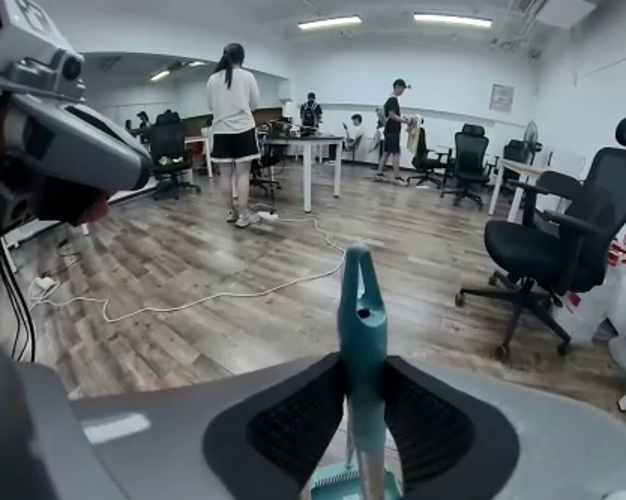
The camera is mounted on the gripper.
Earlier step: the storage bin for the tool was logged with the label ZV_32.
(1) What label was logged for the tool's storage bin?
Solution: ZV_32
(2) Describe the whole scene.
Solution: A gripper holds a handled tool in a bright room with white walls and a wood-look floor. Several people are around the tables further back, and black office chairs stand about the room. A white cable runs across the floor.
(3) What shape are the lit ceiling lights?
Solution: Long, thin rectangles.
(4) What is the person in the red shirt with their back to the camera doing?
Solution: That person's shirt is white, not red; they're standing near a table.
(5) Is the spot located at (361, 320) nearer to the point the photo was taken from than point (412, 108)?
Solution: yes
